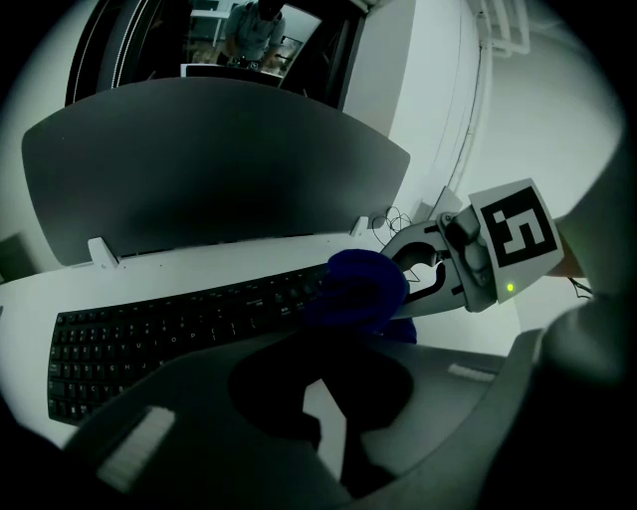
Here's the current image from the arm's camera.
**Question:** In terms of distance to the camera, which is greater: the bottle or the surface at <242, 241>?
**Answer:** can't see any bottle

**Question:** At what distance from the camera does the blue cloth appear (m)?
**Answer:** 0.124 m

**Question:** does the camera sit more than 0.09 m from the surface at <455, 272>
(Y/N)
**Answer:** Y

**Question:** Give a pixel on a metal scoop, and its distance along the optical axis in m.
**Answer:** not in this picture

